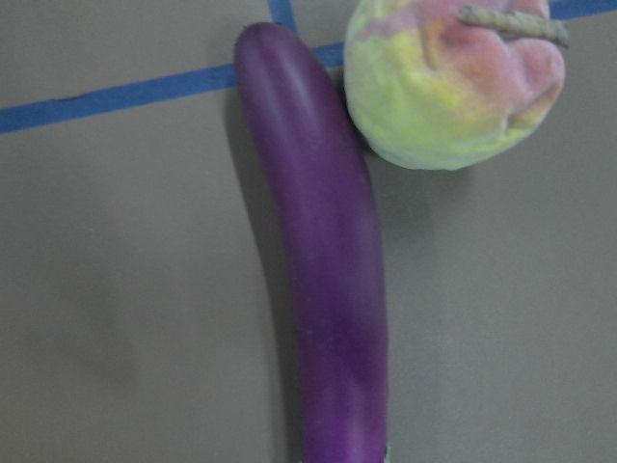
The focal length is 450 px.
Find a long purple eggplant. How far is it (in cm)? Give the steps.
Pixel: (307, 144)
Edge pixels: (284, 249), (379, 232)
Size in the image = √((379 − 284)² + (249 − 232)²) = 97 px
Real size ≈ 3.9 cm
Distance from the camera = focal length × real size ÷ size in the image = 450 × 3.9 ÷ 97 = 18.1 cm
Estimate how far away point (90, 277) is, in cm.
19.6
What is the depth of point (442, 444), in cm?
21.9
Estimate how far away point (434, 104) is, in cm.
14.6
